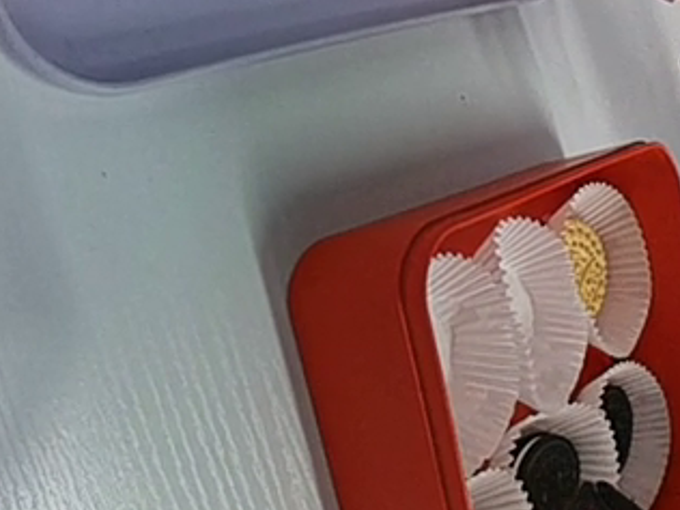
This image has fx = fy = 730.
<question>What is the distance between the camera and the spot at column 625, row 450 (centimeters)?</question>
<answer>34.2</answer>
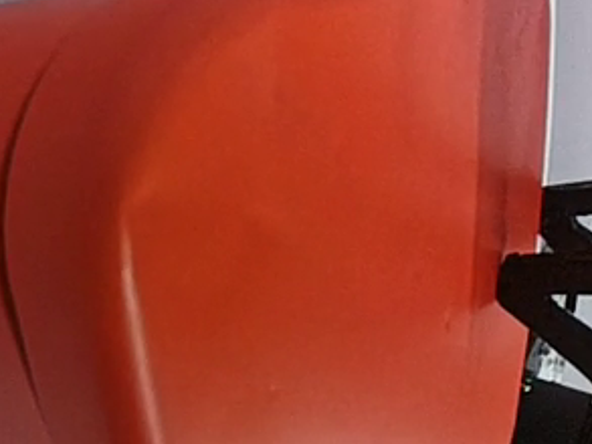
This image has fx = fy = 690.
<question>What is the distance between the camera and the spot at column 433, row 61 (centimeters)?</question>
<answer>11.5</answer>
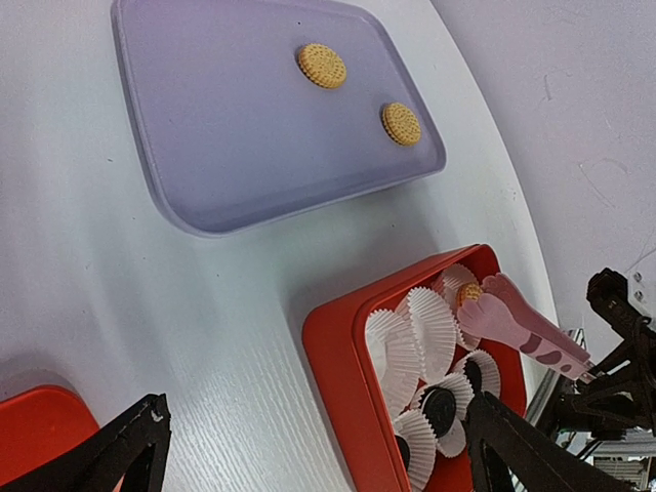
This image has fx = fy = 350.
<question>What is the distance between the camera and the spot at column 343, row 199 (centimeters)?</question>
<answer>25.9</answer>
